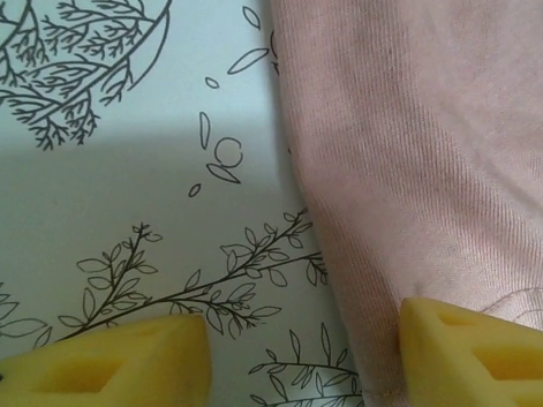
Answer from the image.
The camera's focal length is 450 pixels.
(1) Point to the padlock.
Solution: Not in the image.
(2) where's the pink cloth @ [460, 74] from the tool tip, lateral vertical and depth
A rough figure will do. Say it as you would aloud.
Solution: Thirty-seven millimetres right, then forty-four millimetres up, then thirty-two millimetres forward.
